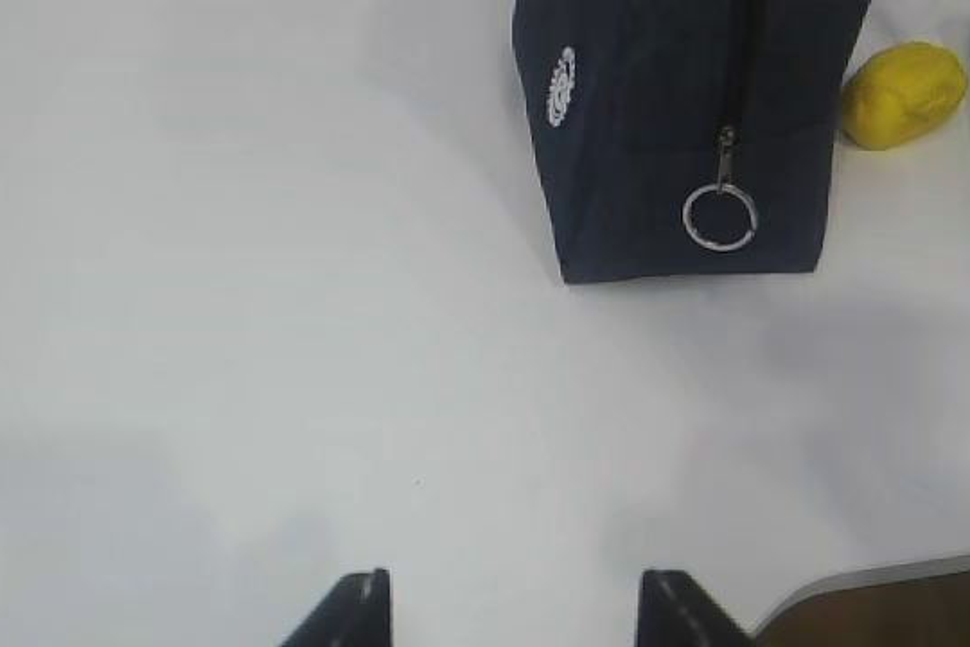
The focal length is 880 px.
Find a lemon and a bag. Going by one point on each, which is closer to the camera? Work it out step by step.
Lemon: at (911, 88), depth: about 38.6 cm
Bag: at (683, 115), depth: about 30.9 cm
Depths: 30.9 < 38.6
Closer: bag
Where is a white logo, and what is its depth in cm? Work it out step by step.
Pixel: (563, 81)
Edge pixels: (552, 124), (571, 49)
Size in the image = sqrt((571 - 552)^2 + (124 - 49)^2) = 77 px
Actual size: about 3.2 cm
Distance = focal length * actual size / size in the image = 880 * 3.2 / 77 = 36.6 cm
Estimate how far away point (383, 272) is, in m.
0.413
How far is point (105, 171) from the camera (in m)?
0.448
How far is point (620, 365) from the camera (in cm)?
38.0
